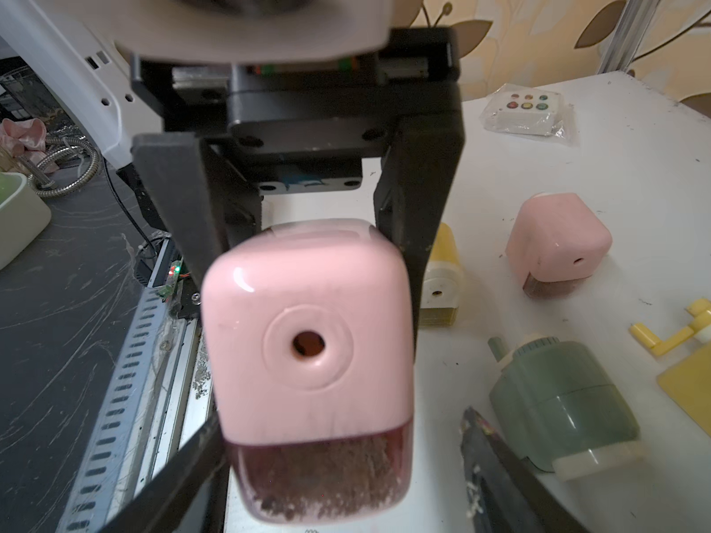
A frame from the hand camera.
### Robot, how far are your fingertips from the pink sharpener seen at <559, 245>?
approx. 25.3 cm

